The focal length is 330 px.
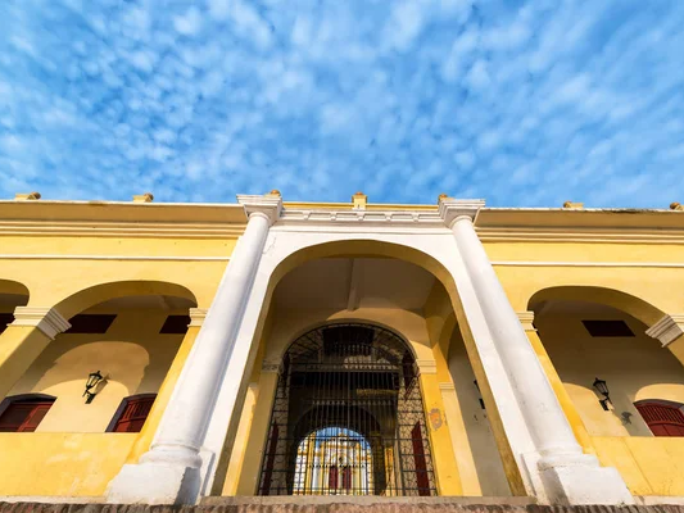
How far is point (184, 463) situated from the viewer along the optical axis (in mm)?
2880

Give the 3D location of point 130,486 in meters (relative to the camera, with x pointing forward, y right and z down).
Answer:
(2.68, -1.67, 1.83)

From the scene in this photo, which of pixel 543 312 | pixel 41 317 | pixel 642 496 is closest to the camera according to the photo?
pixel 642 496

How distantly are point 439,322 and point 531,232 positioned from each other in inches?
97.2

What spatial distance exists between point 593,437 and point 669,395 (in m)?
4.76

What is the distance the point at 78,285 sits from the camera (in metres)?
4.99

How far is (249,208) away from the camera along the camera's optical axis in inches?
222

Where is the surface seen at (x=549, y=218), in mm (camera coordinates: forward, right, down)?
(5754, 3723, -674)

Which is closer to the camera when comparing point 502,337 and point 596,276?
point 502,337

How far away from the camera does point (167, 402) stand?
3.79m

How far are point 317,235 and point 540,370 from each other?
3654mm

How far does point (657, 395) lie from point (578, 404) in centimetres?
168

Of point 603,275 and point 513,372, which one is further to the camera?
point 603,275

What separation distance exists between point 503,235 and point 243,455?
5830 millimetres

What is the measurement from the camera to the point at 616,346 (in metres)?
7.03

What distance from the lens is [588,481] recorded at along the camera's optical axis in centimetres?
272

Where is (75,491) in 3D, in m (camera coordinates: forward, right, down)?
(3.33, -2.60, 2.31)

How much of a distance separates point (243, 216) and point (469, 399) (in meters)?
5.52

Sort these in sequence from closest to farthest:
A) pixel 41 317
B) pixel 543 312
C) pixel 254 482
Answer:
pixel 41 317 < pixel 254 482 < pixel 543 312

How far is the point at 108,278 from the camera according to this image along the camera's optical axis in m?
5.10

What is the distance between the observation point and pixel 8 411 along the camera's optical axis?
627 cm

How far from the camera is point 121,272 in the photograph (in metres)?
5.19

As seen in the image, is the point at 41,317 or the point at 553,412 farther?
the point at 41,317
